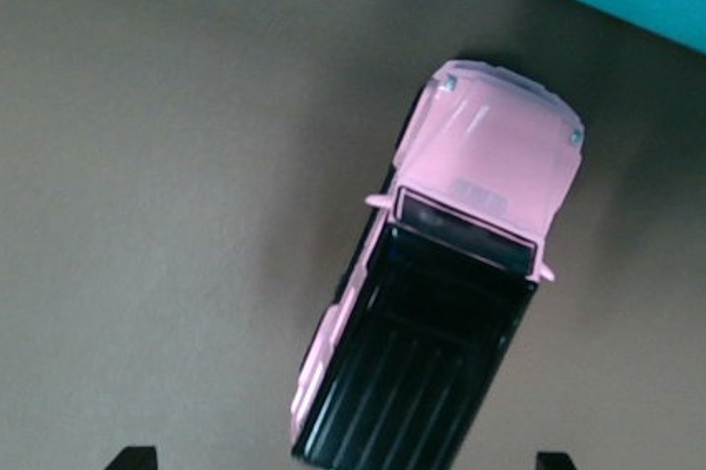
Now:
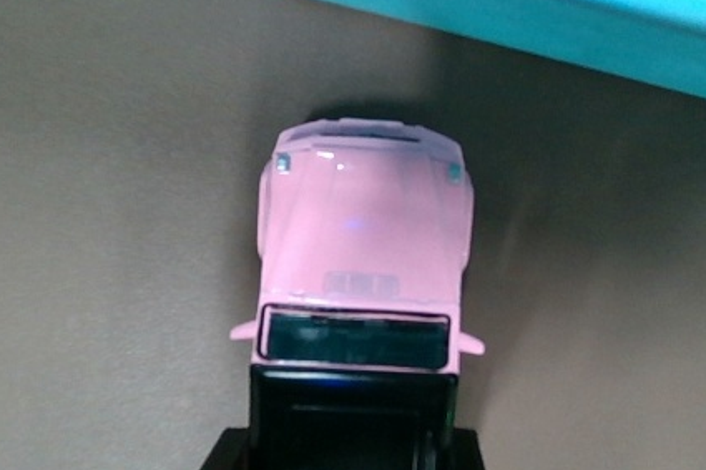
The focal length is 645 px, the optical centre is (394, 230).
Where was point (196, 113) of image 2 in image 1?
[319, 28]
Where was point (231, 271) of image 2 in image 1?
[326, 163]
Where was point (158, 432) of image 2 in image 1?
[243, 290]
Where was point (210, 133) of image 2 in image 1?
[327, 46]
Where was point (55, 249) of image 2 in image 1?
[185, 124]
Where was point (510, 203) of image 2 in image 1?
hidden
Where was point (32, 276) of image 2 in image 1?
[163, 144]
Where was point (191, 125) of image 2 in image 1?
[313, 37]
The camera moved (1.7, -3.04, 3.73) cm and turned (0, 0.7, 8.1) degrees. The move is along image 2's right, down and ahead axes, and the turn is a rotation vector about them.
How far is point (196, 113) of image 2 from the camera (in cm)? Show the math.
In image 1: (319, 28)
Lens distortion: small
With the camera's turn undone = (319, 28) rotated by (0, -0.7, -8.1) degrees = (283, 41)
Disparity in x = 283 - 196 = 87 px
Pixels from centre = 283 - 394 = -111 px
Depth = (focal length * move right - pixels from centre * move ahead) / disparity = (645 * 1.7 - (-111) * 3.73) / 87 = (1096.5 - (-414.03)) / 87 = 1510.53 / 87 = 17.4 cm
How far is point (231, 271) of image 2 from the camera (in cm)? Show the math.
In image 1: (326, 163)
Lens distortion: small
With the camera's turn undone = (326, 163) rotated by (0, -0.7, -8.1) degrees = (309, 174)
Disparity in y = 174 - 271 = -97 px
Pixels from centre = 174 - 230 = -56 px
Depth = (focal length * move down - pixels from centre * move ahead) / disparity = (645 * (-3.04) - (-56) * 3.73) / (-97) = (-1960.8 - (-208.88)) / (-97) = -1751.92 / (-97) = 18.1 cm
